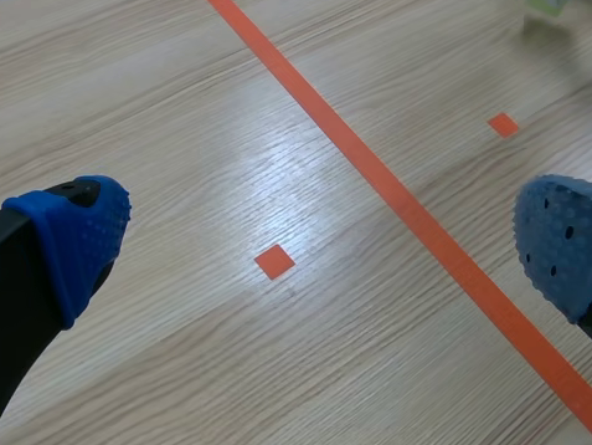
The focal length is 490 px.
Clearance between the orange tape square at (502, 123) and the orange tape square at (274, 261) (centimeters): 19 centimeters
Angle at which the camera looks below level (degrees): 64°
